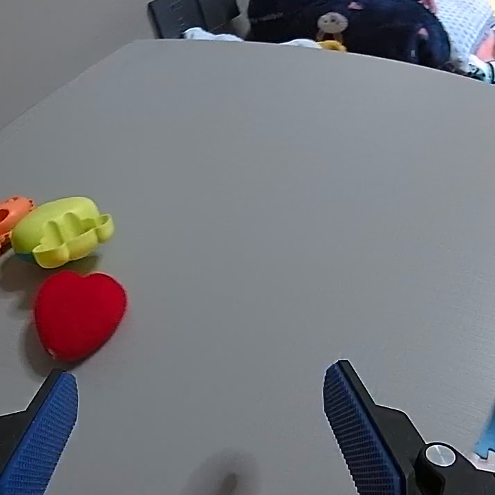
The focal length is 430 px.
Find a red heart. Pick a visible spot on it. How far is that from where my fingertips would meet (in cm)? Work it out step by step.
Where the fingertips would meet: pixel (204, 382), depth ≈ 12.9 cm
Red heart: pixel (79, 312), depth ≈ 18.5 cm
Forward = object depth - fingertip depth = 18.5 - 12.9 = 5.6 cm
Right of the fingertips ≈ -5.6 cm
Down from the fingertips ≈ -1.5 cm
Total distance = sqrt(forward^2 + right^2 + down^2) = sqrt(5.6^2 + (-5.6)^2 + (-1.5)^2) = 8.1 cm
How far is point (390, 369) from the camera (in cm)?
15.5
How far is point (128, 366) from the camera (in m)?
0.188
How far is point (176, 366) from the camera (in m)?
0.183
